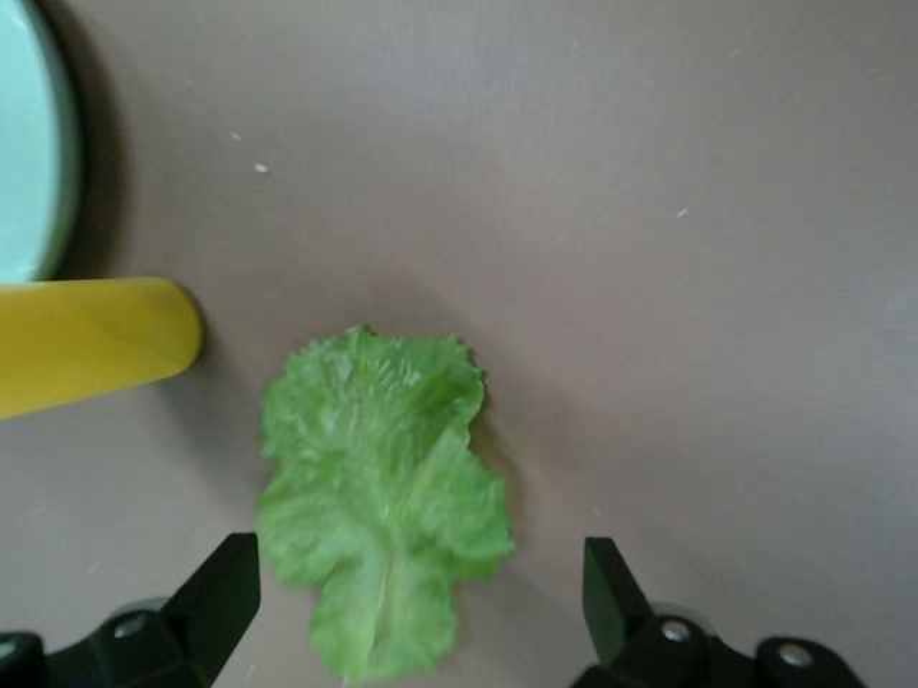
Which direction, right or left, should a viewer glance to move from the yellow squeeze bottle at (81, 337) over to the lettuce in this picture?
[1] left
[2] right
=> [2]
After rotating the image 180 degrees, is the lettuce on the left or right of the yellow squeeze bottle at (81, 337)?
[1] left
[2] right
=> [1]
